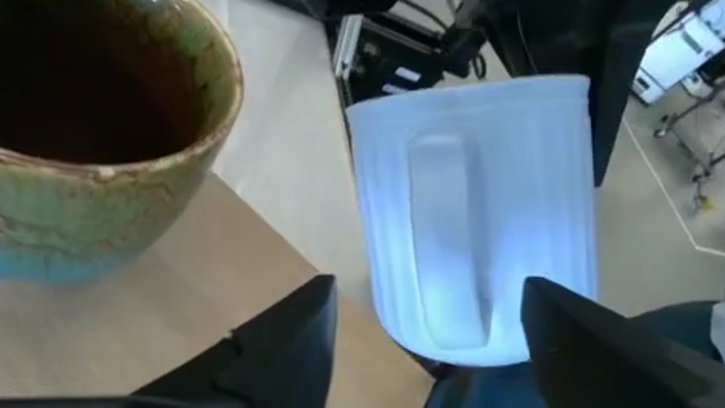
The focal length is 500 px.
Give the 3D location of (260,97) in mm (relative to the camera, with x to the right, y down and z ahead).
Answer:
(-115, -121, 577)

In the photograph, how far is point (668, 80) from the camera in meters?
4.346

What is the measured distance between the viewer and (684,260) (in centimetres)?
325.8

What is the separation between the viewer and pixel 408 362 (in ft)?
0.997

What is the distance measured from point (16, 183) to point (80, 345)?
109 millimetres

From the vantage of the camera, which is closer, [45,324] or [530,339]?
[530,339]

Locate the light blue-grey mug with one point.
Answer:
[474,213]

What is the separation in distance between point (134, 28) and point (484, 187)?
0.152 m

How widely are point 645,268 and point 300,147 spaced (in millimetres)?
2973

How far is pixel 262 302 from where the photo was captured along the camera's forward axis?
0.272 meters

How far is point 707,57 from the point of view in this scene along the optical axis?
4.114 metres

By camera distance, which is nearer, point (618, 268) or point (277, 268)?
point (277, 268)

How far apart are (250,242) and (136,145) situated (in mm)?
86

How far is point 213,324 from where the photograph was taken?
25.2cm

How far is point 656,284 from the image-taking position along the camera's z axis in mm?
2884

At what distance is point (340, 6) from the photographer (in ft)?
0.608

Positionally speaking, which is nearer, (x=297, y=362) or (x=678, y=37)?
(x=297, y=362)

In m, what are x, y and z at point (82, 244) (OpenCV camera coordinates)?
(-0.089, 0.013, 0.161)
